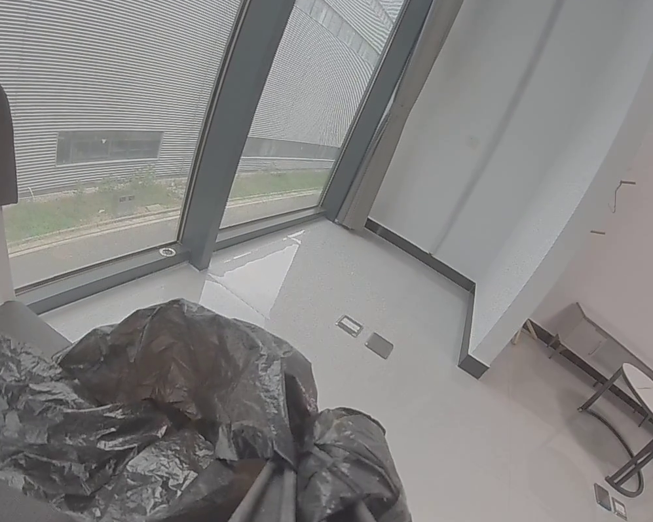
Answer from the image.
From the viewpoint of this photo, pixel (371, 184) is 2.61 m away.
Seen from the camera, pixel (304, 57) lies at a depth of 1.51 m.
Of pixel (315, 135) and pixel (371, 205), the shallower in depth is pixel (315, 135).
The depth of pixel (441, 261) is 2.80 m.
